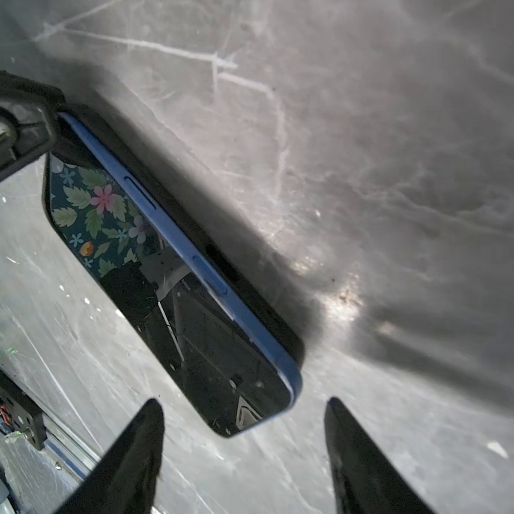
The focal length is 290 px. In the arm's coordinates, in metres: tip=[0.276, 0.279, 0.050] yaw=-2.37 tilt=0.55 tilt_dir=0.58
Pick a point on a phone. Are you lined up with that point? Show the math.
Phone: pixel (228, 350)
Spot straight below the gripper: (258, 379)
Gap right in the picture: about -0.013 m
Gap up in the picture: about 0.007 m
Picture right, in the arm's axes = (cos(yaw), sin(yaw)) = (cos(-2.37), sin(-2.37)) = (-0.717, -0.697)
Picture up, in the arm's axes = (-sin(yaw), cos(yaw)) = (0.697, -0.717)
Move = gap right * picture right + gap up * picture up = -0.013 * (-0.717, -0.697) + 0.007 * (0.697, -0.717) = (0.014, 0.004) m
Goal = tip + move = (0.276, 0.279) + (0.014, 0.004) = (0.290, 0.283) m
Distance to move = sqrt(0.014^2 + 0.004^2) = 0.015 m
Lined up (within 0.02 m)? 0.015 < 0.02, so yes
